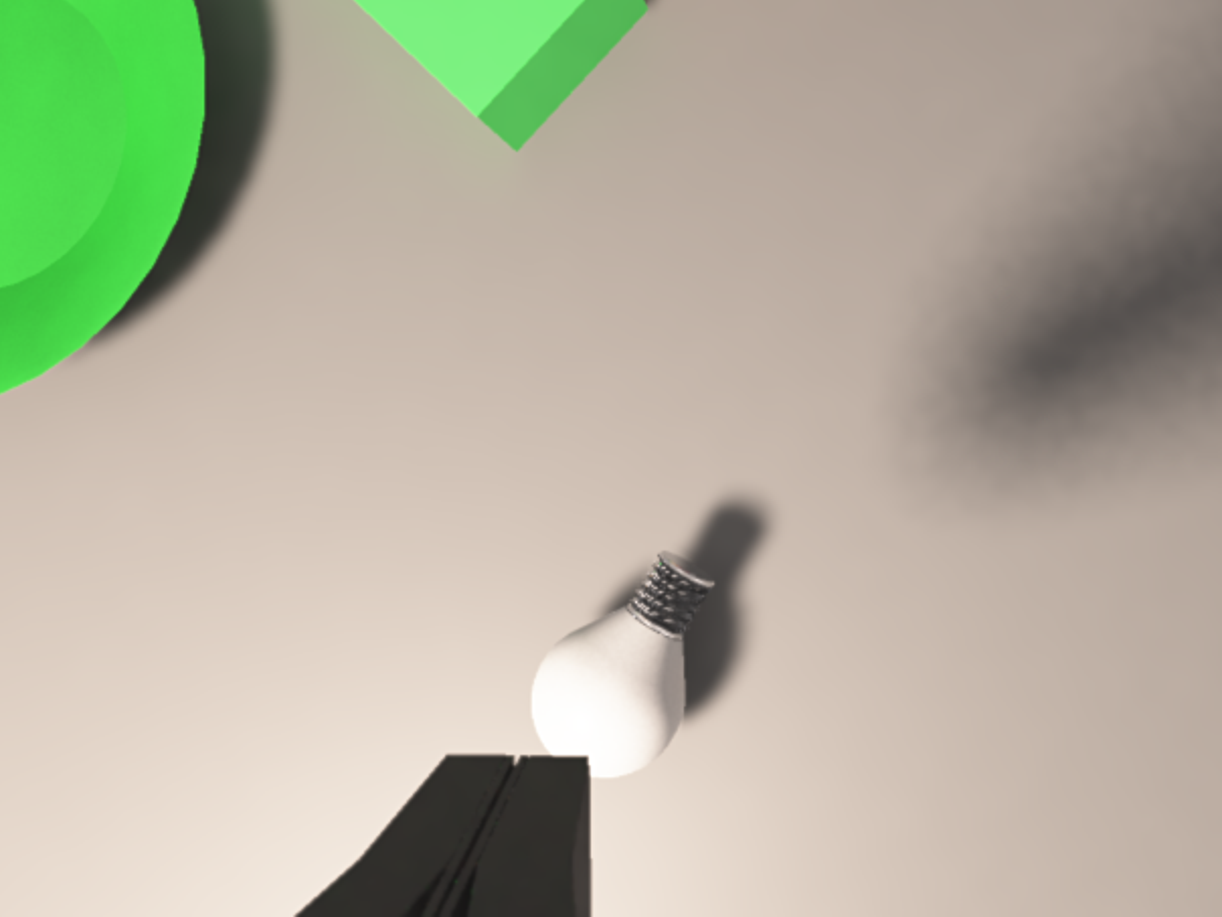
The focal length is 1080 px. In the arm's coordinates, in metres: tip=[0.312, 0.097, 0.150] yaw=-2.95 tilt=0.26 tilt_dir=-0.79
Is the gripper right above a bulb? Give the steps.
Bulb: pixel (622, 675)
Going straight down, the gripper lands at: (671, 716)
Gap right in the image ≈ -0.008 m
Gap up in the image ≈ 0.009 m
Image right, in the arm's axes = (cos(yaw), sin(yaw)) = (cos(-2.95), sin(-2.95)) = (-0.982, -0.190)
Image up, in the arm's axes = (-sin(yaw), cos(yaw)) = (0.190, -0.982)
Move = gap right × image right + gap up × image up = -0.008 × (-0.982, -0.190) + 0.009 × (0.190, -0.982) = (0.010, -0.007) m
Target = tip + move = (0.312, 0.097) + (0.010, -0.007) = (0.322, 0.090) m
Length of the move = √(0.010² + (-0.007)²) = 0.012 m
Lined up (within 0.02 m)? 0.012 < 0.02, so yes
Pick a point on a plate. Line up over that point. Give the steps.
Plate: pixel (43, 150)
Going straight down, the gripper lands at: (671, 716)
Gap right in the image ≈ -0.168 m
Gap up in the image ≈ 0.130 m
Image right, in the arm's axes = (cos(yaw), sin(yaw)) = (cos(-2.95), sin(-2.95)) = (-0.982, -0.190)
Image up, in the arm's axes = (-sin(yaw), cos(yaw)) = (0.190, -0.982)
Move = gap right × image right + gap up × image up = -0.168 × (-0.982, -0.190) + 0.130 × (0.190, -0.982) = (0.190, -0.096) m
Target = tip + move = (0.312, 0.097) + (0.190, -0.096) = (0.502, 0.001) m
Length of the move = √(0.190² + (-0.096)²) = 0.213 m
Lined up before moving (within 0.02 m)? 0.213 ≥ 0.02, so no
